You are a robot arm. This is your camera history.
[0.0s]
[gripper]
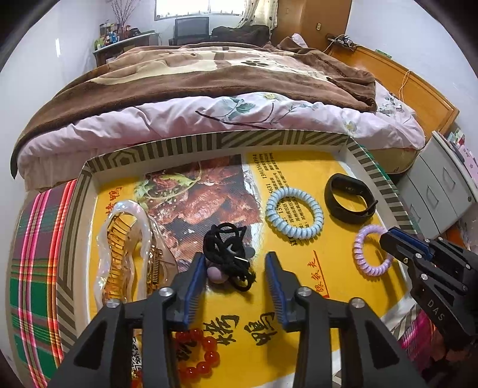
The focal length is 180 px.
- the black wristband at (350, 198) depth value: 0.182 m
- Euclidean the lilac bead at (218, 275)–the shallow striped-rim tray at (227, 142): 0.132 m
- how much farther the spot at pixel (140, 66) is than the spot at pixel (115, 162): 0.342 m
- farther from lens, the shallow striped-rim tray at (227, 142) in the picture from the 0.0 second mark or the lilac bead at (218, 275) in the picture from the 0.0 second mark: the shallow striped-rim tray
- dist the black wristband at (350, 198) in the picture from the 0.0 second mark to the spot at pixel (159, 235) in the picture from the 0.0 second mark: 0.196 m
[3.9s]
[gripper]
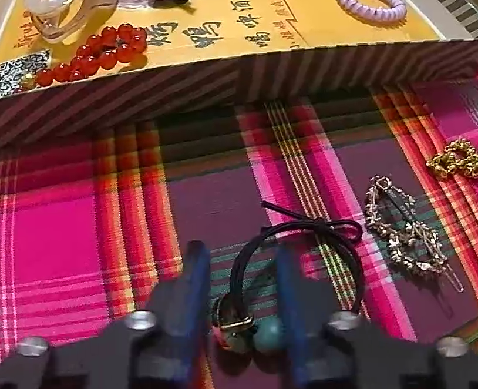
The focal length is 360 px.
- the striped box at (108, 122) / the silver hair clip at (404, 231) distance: 0.139 m
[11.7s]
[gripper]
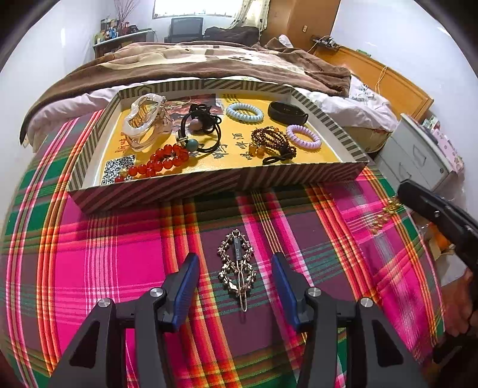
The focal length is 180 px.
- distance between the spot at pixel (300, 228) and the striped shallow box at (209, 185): 0.087 m
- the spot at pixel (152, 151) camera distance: 0.178 m
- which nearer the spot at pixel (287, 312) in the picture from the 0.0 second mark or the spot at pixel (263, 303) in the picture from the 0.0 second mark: the spot at pixel (287, 312) in the picture from the 0.0 second mark
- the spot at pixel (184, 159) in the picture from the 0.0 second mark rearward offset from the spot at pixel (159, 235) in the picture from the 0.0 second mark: 0.068 m
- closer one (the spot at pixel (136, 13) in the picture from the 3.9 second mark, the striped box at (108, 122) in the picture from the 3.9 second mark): the striped box at (108, 122) in the picture from the 3.9 second mark
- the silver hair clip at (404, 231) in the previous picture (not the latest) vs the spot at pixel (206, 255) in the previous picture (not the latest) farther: the silver hair clip at (404, 231) in the previous picture (not the latest)
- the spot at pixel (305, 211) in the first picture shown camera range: 0.165 m
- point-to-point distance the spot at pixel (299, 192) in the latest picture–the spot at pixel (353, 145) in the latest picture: 0.122 m
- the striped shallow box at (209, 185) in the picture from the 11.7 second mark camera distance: 0.145 m
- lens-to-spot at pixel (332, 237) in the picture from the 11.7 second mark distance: 0.156 m
